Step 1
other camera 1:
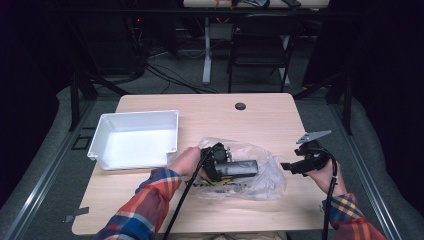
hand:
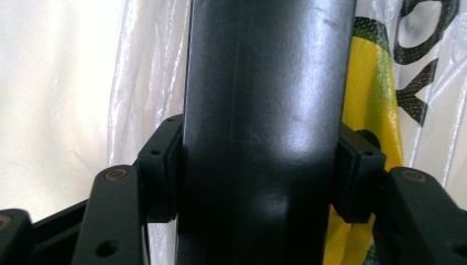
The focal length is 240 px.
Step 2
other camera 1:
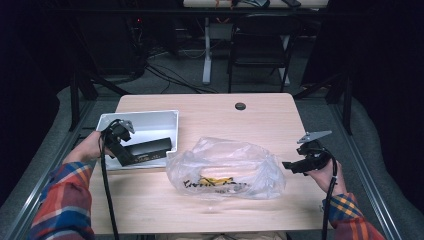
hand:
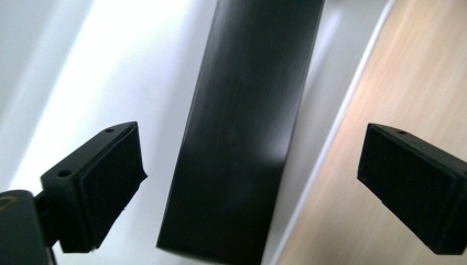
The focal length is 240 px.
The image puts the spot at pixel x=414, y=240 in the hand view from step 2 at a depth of 165 mm.
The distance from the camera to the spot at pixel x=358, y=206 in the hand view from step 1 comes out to 79 mm.
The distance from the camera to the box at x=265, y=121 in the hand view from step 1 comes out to 78 mm.
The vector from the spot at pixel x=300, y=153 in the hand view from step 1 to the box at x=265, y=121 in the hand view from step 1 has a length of 16 mm.
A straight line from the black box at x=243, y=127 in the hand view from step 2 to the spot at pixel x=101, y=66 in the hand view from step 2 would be 119 mm long.
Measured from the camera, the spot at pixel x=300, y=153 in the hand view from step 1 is 80 mm away.
